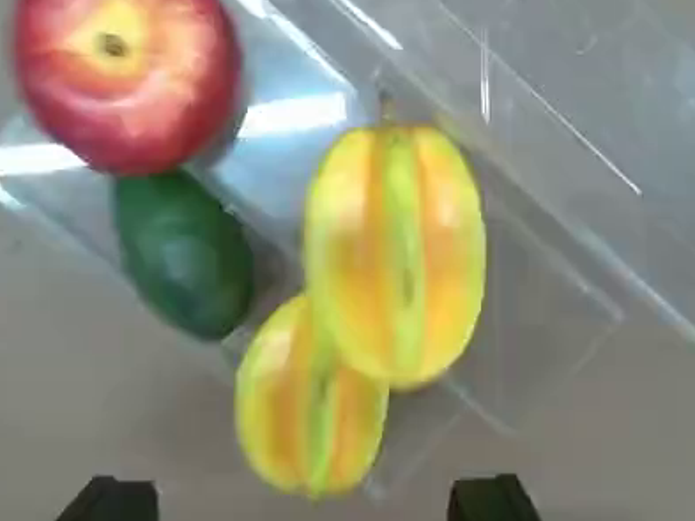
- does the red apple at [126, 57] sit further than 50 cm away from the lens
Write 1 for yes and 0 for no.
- 0
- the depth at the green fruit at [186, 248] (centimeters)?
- Its depth is about 30.7 cm.
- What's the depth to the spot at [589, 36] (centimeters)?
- I'd say 24.8 cm.
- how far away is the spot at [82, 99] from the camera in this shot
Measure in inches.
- About 8.7 in from the camera.
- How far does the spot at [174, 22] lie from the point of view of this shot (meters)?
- Roughly 0.223 m.
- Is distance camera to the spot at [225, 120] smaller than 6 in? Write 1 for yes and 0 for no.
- 0
